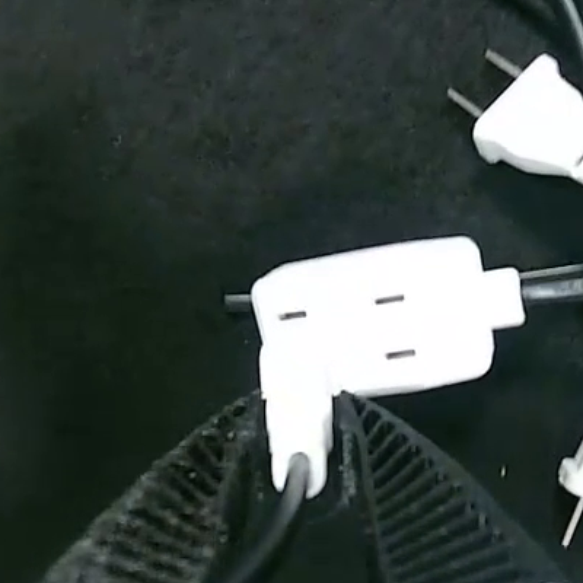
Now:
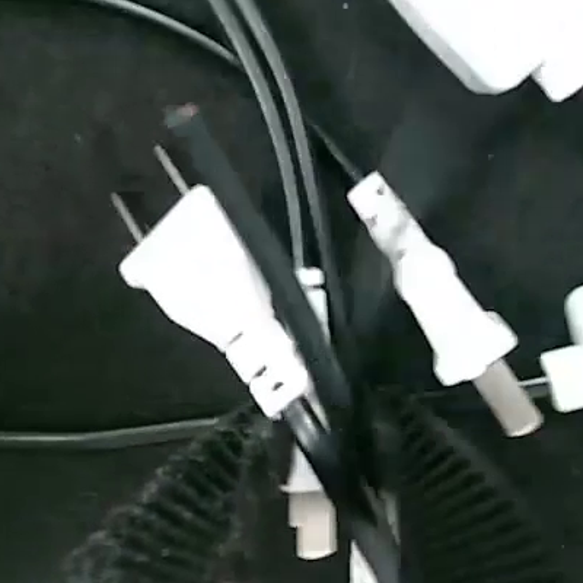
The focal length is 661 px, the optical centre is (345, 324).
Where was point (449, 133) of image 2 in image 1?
out of view
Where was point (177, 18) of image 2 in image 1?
out of view
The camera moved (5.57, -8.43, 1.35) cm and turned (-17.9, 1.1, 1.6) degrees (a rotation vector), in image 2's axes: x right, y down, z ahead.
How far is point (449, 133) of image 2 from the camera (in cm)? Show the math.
Same point in image 1: out of view, so can't triangulate
Estimated depth ≈ 12.4 cm
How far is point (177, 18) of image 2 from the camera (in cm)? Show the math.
Same point in image 1: out of view, so can't triangulate
Estimated depth ≈ 11.7 cm
